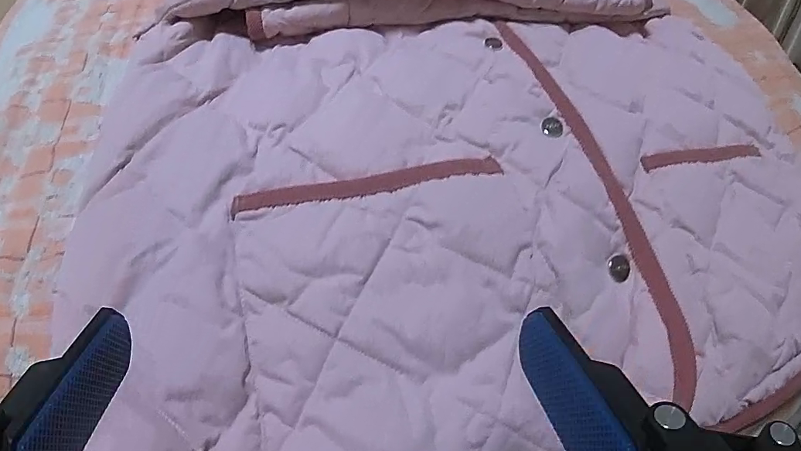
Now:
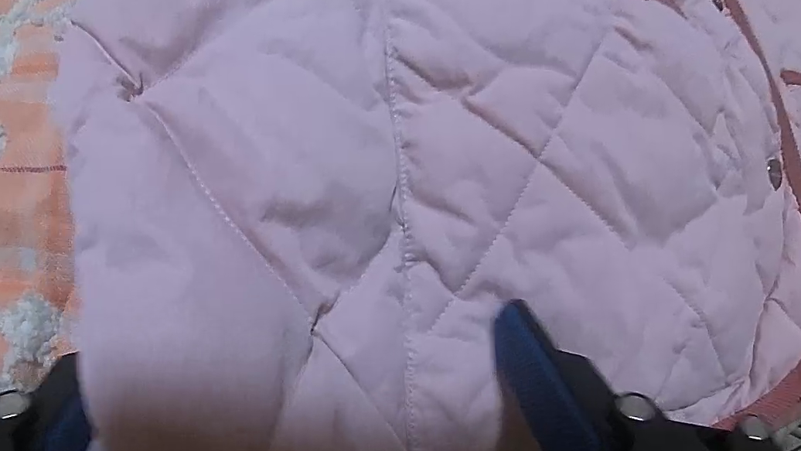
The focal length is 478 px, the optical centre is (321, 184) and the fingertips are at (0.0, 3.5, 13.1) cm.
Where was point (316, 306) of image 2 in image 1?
[201, 442]
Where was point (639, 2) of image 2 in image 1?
[434, 186]
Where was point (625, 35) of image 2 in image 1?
[418, 221]
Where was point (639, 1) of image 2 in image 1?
[434, 185]
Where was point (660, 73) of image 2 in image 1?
[447, 243]
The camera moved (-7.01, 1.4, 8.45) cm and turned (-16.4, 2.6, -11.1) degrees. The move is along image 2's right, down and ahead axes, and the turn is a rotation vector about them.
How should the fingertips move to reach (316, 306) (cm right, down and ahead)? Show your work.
Same point in image 1: (201, 442)
Lens distortion: too large to triangulate
Estimated depth ~ 10.7 cm
Right of the camera = (x - centre x) * depth / focal length = (316 - 321) * 10.7 / 478 = -0.1 cm
Down from the camera = (y - centre y) * depth / focal length = (306 - 184) * 10.7 / 478 = 2.7 cm
From the fingertips = (right, down, depth) - fingertips = (-0.1, 2.7, 10.7) - (0.0, 3.5, 13.1) = (-0.1, -0.8, -2.4) cm
Between the fingers? maybe
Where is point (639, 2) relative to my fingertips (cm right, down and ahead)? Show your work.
Same point in image 1: (434, 186)
Lens distortion: too large to triangulate
Estimated depth ~ 14.9 cm
Right of the camera ~ 12.6 cm
Down from the camera ~ -7.2 cm
From the fingertips = (right, down, depth) - fingertips = (12.6, -7.2, 14.9) - (0.0, 3.5, 13.1) = (12.6, -10.7, 1.8) cm
Between the fingers? no
